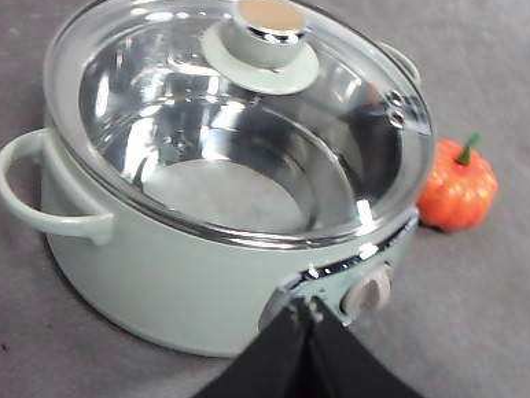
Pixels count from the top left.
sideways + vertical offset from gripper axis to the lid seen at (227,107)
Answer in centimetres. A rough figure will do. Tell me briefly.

Move 6 centimetres left and 4 centimetres down.

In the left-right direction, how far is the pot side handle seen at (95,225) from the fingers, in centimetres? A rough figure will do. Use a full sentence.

To be in line with the pot side handle seen at (95,225), the fingertips should slide 11 centimetres left.

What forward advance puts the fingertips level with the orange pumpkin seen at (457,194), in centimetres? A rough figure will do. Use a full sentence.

In the gripper's forward direction, the gap from the tips to the orange pumpkin seen at (457,194) measures 36 centimetres.

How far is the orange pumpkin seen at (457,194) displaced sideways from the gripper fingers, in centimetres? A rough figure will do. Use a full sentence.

The left/right gap between the gripper fingers and the orange pumpkin seen at (457,194) measures 13 centimetres right.

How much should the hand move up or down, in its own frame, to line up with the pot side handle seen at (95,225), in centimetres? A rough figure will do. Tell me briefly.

It's 6 centimetres down in the gripper's frame.

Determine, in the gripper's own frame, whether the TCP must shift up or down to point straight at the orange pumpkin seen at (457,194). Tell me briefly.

You'd move down.

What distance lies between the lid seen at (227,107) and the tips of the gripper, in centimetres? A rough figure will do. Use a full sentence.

The lid seen at (227,107) is located 38 centimetres from the end effector's fingertips.

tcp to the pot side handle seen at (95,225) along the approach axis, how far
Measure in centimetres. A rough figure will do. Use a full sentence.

Projected onto the approach axis, the distance from the fingertips to the pot side handle seen at (95,225) comes to 18 centimetres.

